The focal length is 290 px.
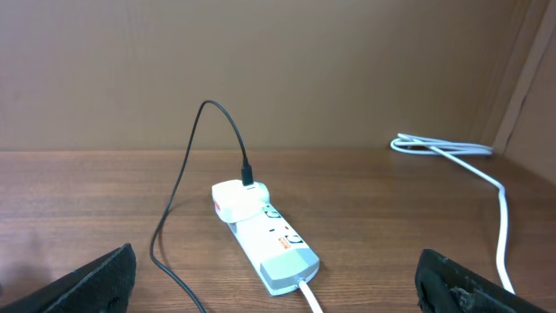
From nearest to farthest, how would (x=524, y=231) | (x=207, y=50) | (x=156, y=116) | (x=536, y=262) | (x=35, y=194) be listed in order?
(x=536, y=262)
(x=524, y=231)
(x=35, y=194)
(x=207, y=50)
(x=156, y=116)

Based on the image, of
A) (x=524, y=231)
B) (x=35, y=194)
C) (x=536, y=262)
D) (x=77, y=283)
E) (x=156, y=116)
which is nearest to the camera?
(x=77, y=283)

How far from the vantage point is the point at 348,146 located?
675 mm

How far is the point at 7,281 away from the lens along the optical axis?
0.309 m

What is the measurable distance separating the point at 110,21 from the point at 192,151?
286mm

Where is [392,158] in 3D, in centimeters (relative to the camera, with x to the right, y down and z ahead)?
(24.6, 0.5, 62.5)

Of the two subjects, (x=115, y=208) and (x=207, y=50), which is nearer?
(x=115, y=208)

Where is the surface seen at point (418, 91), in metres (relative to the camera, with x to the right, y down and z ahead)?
(0.304, -0.141, 0.630)

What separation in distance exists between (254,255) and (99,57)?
0.491 meters

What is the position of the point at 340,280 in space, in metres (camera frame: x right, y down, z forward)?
(0.070, 0.138, 0.326)

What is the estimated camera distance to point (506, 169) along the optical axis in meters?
0.596

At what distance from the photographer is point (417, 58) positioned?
0.597 m

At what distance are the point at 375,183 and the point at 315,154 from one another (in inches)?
6.10

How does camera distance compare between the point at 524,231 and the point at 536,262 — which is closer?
the point at 536,262

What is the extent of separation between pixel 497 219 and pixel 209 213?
0.433m

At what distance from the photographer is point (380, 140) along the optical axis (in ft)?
2.212

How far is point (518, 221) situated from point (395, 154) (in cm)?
25.9

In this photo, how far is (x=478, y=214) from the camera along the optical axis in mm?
447

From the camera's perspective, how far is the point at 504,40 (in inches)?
23.40

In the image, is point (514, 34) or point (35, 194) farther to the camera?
point (514, 34)

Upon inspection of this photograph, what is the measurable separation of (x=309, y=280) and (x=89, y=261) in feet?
0.841

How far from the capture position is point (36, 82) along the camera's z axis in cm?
56.4

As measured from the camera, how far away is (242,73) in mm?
586
